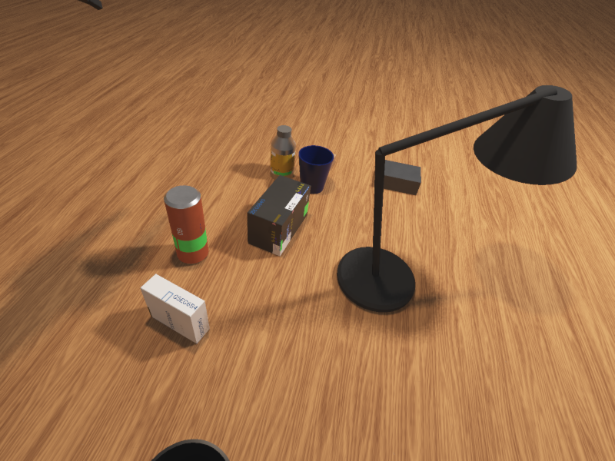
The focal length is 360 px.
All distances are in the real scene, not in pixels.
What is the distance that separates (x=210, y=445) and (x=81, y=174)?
64.8cm

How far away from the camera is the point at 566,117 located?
431 millimetres

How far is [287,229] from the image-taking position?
633 mm

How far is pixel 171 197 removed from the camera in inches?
20.91

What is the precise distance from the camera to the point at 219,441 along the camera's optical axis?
17.00 inches

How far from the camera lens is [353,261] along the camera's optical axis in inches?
24.87

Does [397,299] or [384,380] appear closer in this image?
[384,380]

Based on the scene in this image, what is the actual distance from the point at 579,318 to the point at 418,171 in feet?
1.34

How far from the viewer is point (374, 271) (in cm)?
60.1

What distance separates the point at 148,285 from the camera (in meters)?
0.49

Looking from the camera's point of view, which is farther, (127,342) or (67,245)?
(67,245)

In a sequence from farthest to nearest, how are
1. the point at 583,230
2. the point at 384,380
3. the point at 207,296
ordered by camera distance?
1. the point at 583,230
2. the point at 207,296
3. the point at 384,380

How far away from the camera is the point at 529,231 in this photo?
30.11 inches

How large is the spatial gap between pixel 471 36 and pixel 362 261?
5.530 feet

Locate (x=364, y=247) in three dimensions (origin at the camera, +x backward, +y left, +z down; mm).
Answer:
(-658, -103, 32)

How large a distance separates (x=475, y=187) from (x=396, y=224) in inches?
10.58

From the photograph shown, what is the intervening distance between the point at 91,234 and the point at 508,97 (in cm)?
135.0

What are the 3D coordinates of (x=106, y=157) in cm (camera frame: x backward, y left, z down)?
(-80.0, 44.7, -16.1)

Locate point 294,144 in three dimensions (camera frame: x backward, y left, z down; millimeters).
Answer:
(-760, 27, -181)

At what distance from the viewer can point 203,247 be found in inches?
23.68

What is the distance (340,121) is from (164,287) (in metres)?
0.72

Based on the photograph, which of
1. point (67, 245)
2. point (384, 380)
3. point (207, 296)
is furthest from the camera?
point (67, 245)
